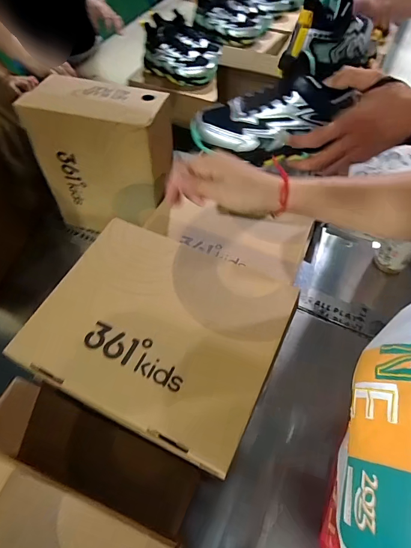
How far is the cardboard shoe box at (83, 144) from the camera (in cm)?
71.6
